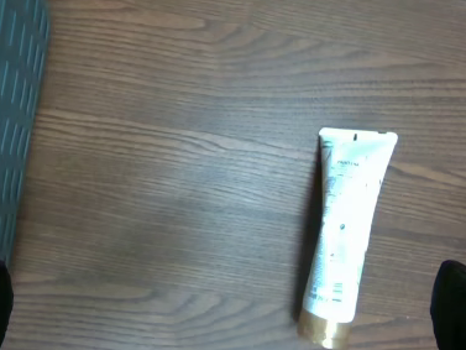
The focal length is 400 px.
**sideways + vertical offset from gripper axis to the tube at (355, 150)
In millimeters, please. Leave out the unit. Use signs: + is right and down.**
[+139, +112]

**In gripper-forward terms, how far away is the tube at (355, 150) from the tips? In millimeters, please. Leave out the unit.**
285

